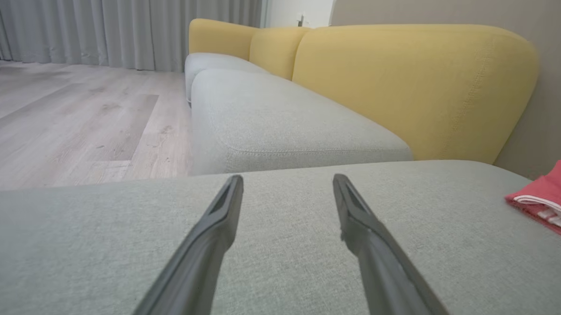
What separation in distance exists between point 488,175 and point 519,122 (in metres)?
0.456

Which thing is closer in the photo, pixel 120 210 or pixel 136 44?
pixel 120 210

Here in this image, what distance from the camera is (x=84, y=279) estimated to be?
138 mm

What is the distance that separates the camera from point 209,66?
1.469 meters

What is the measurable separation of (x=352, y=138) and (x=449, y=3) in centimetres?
81.9

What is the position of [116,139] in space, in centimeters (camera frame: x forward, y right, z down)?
(113.7, -81.0, -8.7)

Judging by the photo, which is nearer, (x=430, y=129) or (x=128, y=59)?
(x=430, y=129)

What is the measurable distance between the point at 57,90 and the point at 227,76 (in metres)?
1.630

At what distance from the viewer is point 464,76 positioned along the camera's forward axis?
0.571 metres

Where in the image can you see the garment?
[559,191]

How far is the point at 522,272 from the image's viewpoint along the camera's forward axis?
0.182 metres

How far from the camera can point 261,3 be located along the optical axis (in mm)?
3199

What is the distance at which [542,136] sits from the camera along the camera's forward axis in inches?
24.63

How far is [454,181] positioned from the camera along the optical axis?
35.5 centimetres

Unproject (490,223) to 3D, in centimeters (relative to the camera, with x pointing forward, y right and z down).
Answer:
(24.5, 23.8, 7.5)

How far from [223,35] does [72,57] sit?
194.8 centimetres

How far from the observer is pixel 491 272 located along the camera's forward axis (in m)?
0.178

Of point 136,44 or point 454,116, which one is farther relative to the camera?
point 136,44
